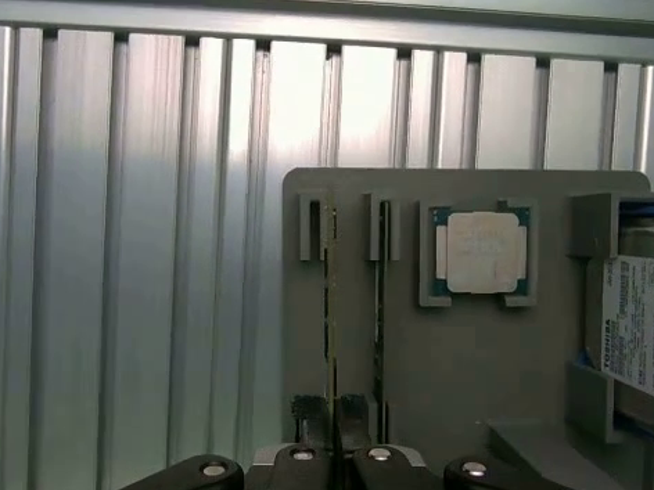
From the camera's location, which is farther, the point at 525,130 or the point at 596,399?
the point at 525,130

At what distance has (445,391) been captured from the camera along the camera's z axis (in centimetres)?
30.8

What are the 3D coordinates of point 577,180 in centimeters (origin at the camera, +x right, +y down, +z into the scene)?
(14.0, -3.6, 31.3)

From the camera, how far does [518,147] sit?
316 mm

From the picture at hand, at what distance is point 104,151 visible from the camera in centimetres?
30.0

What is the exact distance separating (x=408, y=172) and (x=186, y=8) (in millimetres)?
155

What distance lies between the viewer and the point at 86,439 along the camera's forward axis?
30.2 cm

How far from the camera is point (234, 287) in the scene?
0.307m

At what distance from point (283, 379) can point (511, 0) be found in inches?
9.86

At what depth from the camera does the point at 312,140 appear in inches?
12.13

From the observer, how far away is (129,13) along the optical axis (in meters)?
0.300

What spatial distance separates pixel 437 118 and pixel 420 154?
0.023 metres

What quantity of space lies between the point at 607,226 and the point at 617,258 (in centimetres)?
1.7

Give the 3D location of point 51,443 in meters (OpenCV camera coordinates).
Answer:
(-0.157, 0.114, 0.301)

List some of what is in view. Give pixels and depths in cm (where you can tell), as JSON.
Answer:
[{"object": "fixture", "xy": [477, 375], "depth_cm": 30.9}, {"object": "ram", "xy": [330, 321]}, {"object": "processor", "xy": [480, 252], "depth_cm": 29.5}]

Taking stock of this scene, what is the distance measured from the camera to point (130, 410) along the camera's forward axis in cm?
30.4

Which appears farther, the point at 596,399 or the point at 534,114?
the point at 534,114

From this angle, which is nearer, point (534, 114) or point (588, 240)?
point (588, 240)
